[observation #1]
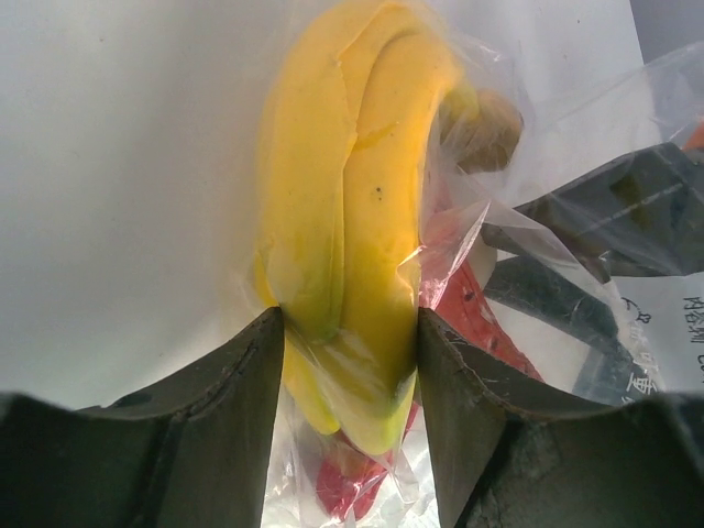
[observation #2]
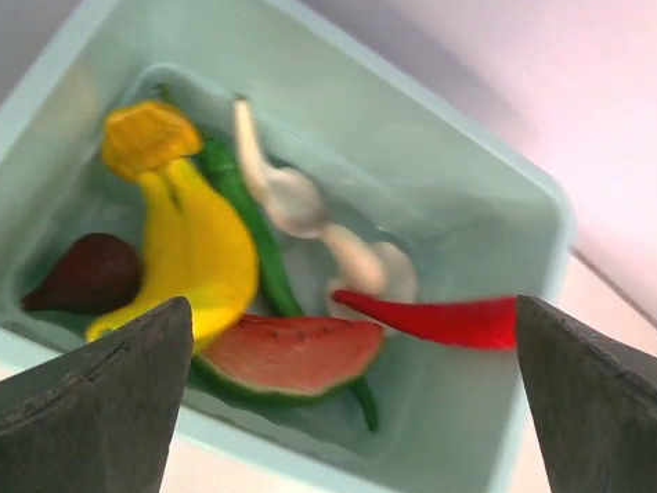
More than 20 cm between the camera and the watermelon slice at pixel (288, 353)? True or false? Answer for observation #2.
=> True
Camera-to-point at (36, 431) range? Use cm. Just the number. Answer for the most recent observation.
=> 7.9
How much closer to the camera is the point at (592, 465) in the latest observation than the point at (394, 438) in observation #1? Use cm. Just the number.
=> 4.2
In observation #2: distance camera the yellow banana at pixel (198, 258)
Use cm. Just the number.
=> 31.4
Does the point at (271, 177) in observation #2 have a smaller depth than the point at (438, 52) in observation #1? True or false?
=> False
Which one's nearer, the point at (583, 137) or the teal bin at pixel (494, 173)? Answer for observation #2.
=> teal bin at pixel (494, 173)
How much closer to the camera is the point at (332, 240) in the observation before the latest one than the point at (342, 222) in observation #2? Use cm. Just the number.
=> 30.7
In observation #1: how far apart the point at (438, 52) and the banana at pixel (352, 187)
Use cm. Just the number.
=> 5.7
